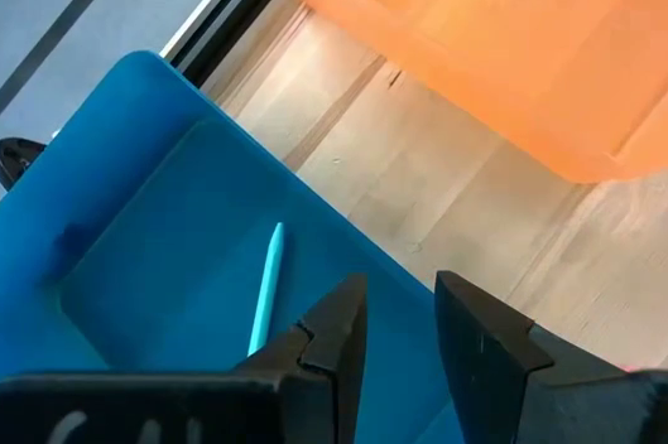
What lateral correction lines the TCP up with the light blue stick at pixel 264,293 in mm?
73 mm left.
How much more forward travel do the fingers need to be level with the light blue stick at pixel 264,293 in mm?
Approximately 116 mm.
